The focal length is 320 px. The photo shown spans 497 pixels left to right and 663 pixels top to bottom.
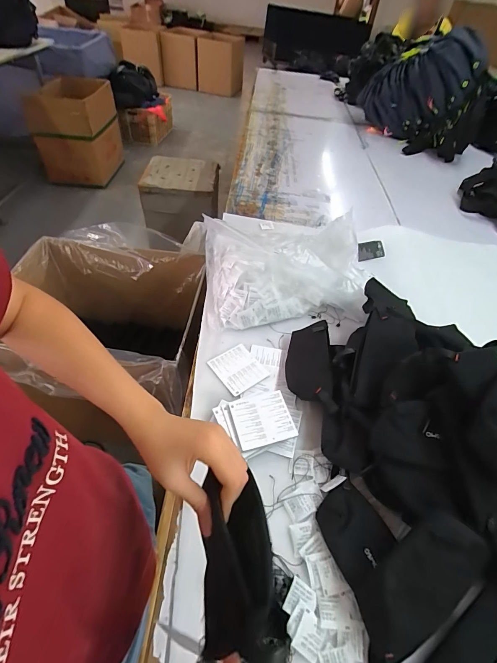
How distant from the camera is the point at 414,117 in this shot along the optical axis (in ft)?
6.158

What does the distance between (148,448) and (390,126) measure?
2.279m

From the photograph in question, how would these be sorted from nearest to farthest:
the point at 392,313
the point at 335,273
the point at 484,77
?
the point at 392,313, the point at 335,273, the point at 484,77

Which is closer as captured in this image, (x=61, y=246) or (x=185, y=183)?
(x=61, y=246)

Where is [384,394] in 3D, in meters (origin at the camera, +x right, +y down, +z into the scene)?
(0.220, 0.103, 0.520)

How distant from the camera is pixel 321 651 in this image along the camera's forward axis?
0.395 meters

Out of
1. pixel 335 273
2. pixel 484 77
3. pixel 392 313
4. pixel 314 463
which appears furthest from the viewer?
pixel 484 77

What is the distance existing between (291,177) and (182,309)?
2.336 feet

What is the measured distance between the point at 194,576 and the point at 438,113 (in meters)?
2.303

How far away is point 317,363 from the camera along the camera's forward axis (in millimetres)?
617

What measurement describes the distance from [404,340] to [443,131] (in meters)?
1.752

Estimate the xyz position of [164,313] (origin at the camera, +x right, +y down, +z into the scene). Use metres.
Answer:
(-0.342, -0.072, 1.307)

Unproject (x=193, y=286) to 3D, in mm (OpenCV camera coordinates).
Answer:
(-207, -170, 1204)

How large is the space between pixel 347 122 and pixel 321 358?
1982 mm

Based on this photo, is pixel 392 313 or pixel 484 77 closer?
pixel 392 313

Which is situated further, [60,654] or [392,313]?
[392,313]

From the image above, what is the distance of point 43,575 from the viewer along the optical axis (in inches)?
8.56

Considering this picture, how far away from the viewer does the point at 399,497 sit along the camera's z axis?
472 millimetres

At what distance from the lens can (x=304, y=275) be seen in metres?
0.728

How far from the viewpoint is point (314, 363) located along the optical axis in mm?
619

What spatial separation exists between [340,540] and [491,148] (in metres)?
2.364

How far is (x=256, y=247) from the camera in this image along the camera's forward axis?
752mm

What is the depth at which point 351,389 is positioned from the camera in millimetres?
554
